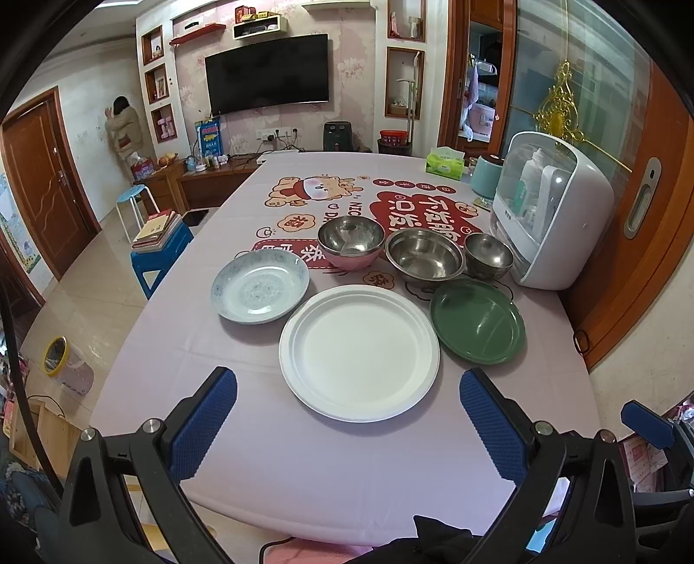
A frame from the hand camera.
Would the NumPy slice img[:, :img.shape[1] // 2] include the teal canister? no
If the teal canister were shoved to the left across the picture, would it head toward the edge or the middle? the middle
